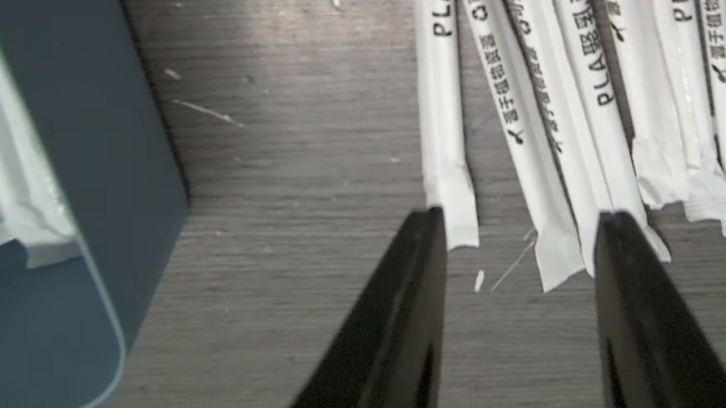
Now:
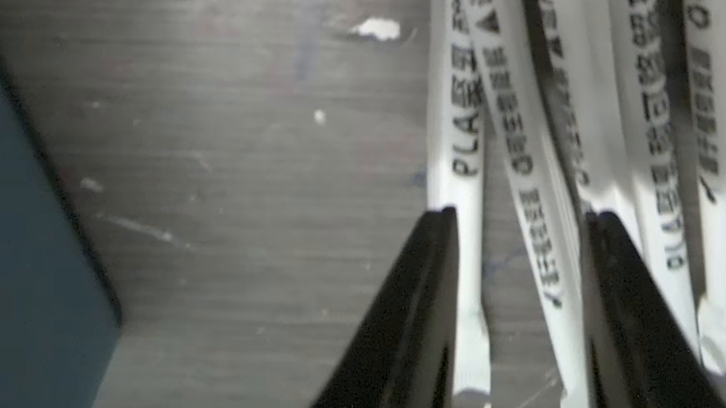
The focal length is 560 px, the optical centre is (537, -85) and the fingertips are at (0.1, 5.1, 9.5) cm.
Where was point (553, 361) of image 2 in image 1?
[528, 219]
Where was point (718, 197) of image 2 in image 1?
[628, 39]
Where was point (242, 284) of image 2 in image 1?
[282, 159]
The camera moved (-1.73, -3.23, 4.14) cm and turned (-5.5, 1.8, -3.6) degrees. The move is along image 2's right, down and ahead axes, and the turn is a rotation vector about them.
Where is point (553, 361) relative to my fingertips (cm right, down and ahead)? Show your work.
Same point in image 1: (528, 219)
Lens distortion: small
Corrected for the turn = (528, 219) rotated by (5.5, -1.8, 3.6) degrees = (495, 151)
Disparity in y = 151 − 361 = -210 px
Pixels from centre = 151 − (-85) = 236 px
Depth = (focal length × move down − pixels from centre × move ahead) ÷ disparity = (560 × (-3.23) − 236 × 4.14) ÷ (-210) = (-1808.8 − 977.04) ÷ (-210) = -2785.84 ÷ (-210) = 13.3 cm
Right of the camera ≈ 0.4 cm
Down from the camera ≈ 9.9 cm
From the fingertips = (right, down, depth) − fingertips = (0.4, 9.9, 13.3) − (0.1, 5.1, 9.5) = (0.3, 4.8, 3.8) cm
Would closing now pinch that exact spot? no
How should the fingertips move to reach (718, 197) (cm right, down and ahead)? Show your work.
Same point in image 1: (628, 39)
Lens distortion: small
Corrected for the turn = (628, 39) rotated by (5.5, -1.8, 3.6) degrees = (603, -12)
Disparity in y = -12 − 197 = -209 px
Pixels from centre = -12 − (-85) = 73 px
Depth = (focal length × move down − pixels from centre × move ahead) ÷ disparity = (560 × (-3.23) − 73 × 4.14) ÷ (-209) = (-1808.8 − 302.22) ÷ (-209) = -2111.02 ÷ (-209) = 10.1 cm
Right of the camera ≈ 3.3 cm
Down from the camera ≈ 4.7 cm
From the fingertips = (right, down, depth) − fingertips = (3.3, 4.7, 10.1) − (0.1, 5.1, 9.5) = (3.2, -0.4, 0.6) cm
Would closing now pinch that exact spot? maybe
